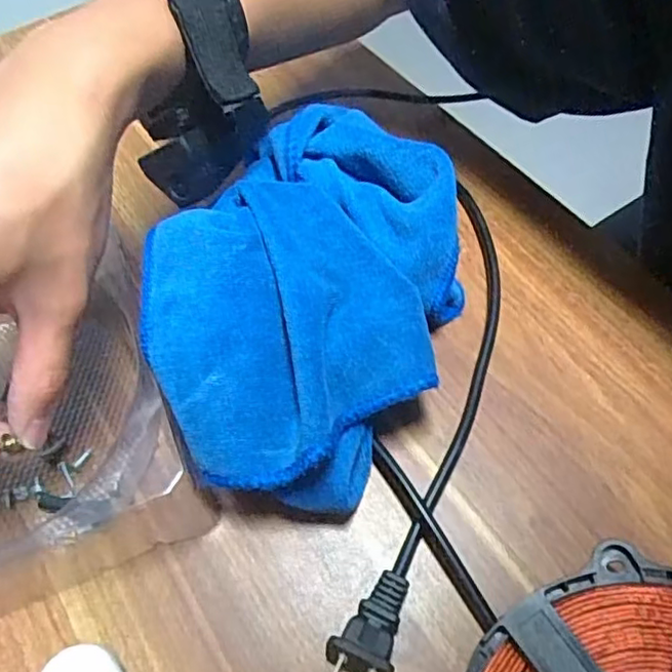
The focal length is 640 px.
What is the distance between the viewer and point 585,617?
9.82 inches

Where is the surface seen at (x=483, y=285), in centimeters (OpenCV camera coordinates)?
(8.3, -2.8, 35.9)

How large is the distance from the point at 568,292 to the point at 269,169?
0.592 ft

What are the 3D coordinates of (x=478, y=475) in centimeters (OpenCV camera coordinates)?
(6.7, 6.6, 29.7)

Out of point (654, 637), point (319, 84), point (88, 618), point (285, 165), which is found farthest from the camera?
point (319, 84)

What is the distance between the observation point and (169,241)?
0.906 feet

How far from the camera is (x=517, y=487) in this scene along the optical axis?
0.965 ft

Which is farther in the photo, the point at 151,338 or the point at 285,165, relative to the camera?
the point at 285,165

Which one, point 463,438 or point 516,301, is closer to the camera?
point 463,438

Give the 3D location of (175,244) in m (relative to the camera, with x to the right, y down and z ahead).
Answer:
(-0.068, -0.039, 0.274)

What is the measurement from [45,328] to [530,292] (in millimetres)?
246

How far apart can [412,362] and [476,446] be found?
0.058 meters

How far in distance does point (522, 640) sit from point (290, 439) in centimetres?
12.0

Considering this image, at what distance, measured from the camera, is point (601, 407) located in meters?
0.316

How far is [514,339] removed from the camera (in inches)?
13.26

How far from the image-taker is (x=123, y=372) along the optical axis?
33.5cm

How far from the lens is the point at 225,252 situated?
26.9 cm

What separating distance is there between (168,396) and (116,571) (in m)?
0.085

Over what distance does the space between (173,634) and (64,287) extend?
15.0 cm

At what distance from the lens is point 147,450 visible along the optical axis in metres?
0.309

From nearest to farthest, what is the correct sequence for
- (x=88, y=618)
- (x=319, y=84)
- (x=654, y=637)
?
(x=654, y=637)
(x=88, y=618)
(x=319, y=84)

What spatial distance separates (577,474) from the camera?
0.297m

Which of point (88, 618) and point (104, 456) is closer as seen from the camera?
point (88, 618)
